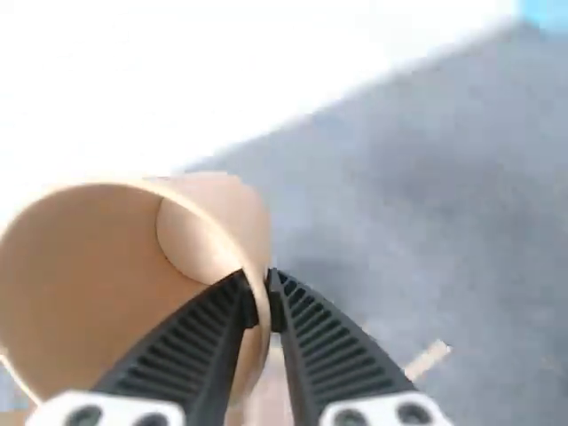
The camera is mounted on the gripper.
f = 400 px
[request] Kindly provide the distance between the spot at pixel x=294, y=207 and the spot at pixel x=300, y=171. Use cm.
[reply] 5 centimeters
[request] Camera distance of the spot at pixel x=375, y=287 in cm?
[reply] 38 centimeters
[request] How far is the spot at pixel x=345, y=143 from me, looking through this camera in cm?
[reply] 47 centimeters
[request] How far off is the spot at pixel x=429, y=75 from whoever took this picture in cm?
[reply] 47 centimeters
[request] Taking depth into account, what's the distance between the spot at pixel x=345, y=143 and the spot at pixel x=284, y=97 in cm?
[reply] 11 centimeters
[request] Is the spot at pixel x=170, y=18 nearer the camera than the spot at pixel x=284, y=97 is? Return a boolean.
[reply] true
